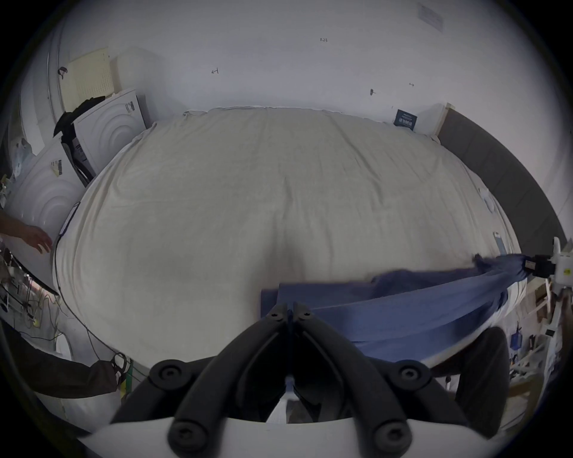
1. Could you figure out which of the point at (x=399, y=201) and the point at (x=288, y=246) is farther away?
the point at (x=399, y=201)
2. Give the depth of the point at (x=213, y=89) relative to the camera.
0.770 m
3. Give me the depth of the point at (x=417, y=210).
0.333 m
